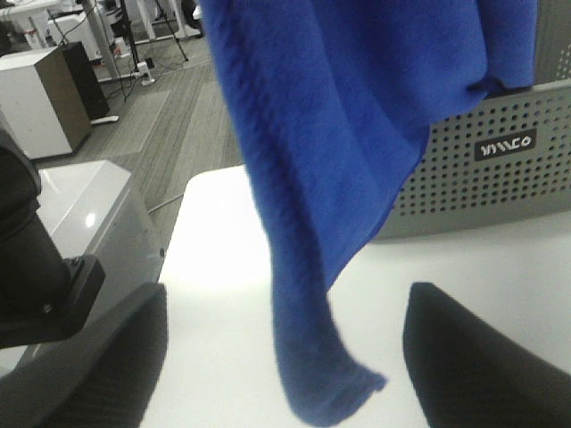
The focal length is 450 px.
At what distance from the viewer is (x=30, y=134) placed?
8.829ft

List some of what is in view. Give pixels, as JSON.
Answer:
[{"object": "towel", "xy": [312, 267]}]

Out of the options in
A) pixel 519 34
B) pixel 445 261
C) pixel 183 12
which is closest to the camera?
pixel 519 34

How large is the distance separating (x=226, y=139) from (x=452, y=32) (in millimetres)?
2440

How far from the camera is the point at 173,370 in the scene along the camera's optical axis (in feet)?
1.362

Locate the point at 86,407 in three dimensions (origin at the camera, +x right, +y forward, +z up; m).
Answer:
(-0.033, 0.074, -0.035)

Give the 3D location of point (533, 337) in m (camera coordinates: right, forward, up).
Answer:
(0.207, 0.376, -0.116)

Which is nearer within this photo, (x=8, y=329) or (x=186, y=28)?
(x=8, y=329)

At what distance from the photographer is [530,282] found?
1.386 ft

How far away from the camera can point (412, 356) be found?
11.4 cm

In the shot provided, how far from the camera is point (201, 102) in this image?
124.76 inches

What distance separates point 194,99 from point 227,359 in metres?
3.045

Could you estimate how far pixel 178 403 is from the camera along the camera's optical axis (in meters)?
0.386

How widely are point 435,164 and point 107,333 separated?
0.389 meters

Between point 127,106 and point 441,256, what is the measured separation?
3.320 metres

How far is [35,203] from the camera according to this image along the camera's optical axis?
1.424 ft

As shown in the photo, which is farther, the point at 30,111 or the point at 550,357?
the point at 30,111

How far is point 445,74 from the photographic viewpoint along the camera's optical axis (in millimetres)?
237
